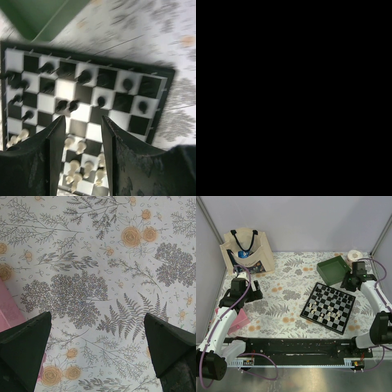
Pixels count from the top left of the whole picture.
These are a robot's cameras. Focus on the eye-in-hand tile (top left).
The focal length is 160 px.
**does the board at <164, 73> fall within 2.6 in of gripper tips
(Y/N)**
N

